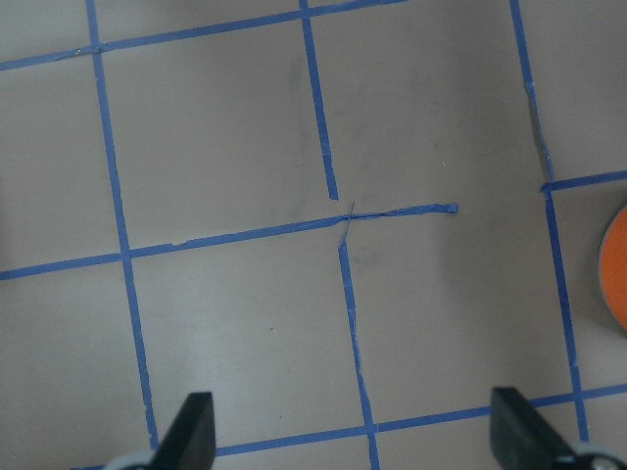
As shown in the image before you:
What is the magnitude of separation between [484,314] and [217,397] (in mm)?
316

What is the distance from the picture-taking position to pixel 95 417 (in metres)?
0.519

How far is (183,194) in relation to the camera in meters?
0.518

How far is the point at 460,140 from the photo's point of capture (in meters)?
0.513

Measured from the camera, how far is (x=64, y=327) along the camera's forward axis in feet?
1.705

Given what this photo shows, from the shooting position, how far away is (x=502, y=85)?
20.16 inches

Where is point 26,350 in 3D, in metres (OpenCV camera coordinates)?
(-0.331, 0.131, 0.520)

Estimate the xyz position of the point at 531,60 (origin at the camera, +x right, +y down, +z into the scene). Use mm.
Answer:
(245, -199, 512)

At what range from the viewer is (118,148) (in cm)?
51.9

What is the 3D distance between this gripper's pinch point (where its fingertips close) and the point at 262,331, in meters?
0.366

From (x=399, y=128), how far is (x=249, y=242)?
21.3 cm

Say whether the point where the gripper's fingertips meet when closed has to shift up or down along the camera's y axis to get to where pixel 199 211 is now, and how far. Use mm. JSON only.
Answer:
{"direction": "up", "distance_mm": 86}

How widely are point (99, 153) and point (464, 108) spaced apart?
1.372 feet

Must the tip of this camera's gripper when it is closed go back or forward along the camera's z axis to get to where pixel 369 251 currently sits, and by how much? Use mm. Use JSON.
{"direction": "forward", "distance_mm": 354}

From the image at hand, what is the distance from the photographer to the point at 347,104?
1.689 feet

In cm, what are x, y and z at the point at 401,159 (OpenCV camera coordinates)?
(9.8, -8.7, 51.4)

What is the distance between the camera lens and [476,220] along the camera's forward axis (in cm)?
51.2

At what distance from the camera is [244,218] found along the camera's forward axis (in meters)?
0.516

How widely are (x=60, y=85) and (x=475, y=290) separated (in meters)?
0.528

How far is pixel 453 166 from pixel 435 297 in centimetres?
14.8

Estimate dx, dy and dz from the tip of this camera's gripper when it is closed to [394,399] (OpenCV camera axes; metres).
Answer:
(0.078, 0.127, 0.353)

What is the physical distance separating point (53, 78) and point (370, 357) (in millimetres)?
483
